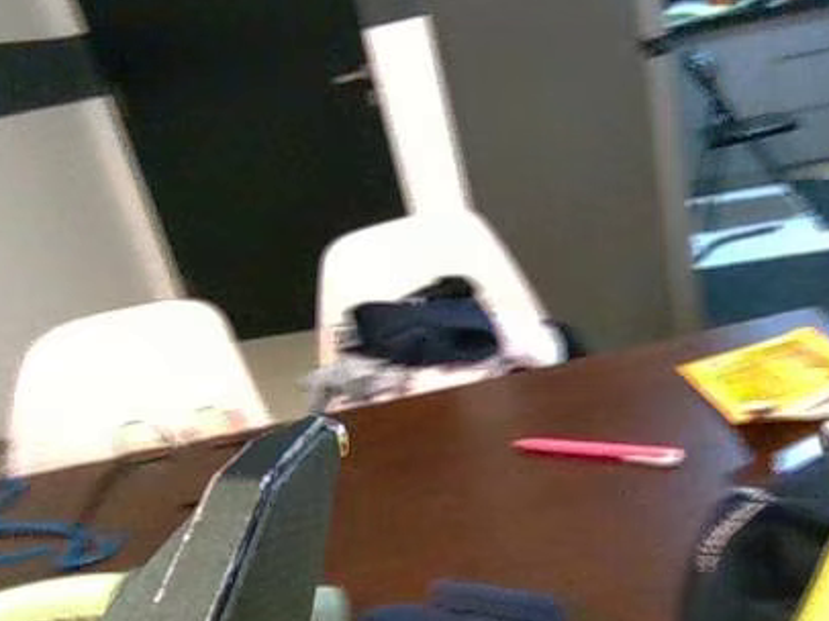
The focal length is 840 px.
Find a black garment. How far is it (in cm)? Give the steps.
Position in the image: (435, 323)
Endpoints: (354, 326), (489, 317)
Size in the image = √((489 - 354)² + (326 - 317)²) = 135 px
Physical size ≈ 18.3 cm
Depth = focal length · physical size / size in the image = 840 · 18.3 / 135 = 113.9 cm
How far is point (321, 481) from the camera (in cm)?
10.2
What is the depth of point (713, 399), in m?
0.650
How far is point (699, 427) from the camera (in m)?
0.618
